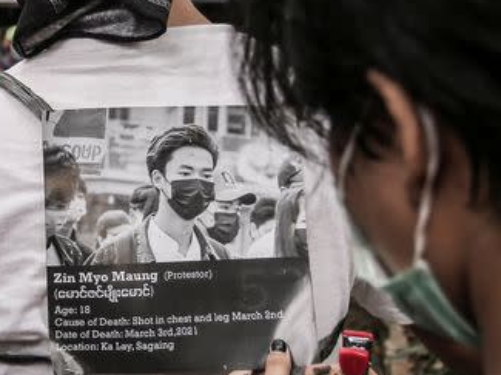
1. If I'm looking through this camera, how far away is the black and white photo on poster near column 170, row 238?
Somewhere near 1692 millimetres.
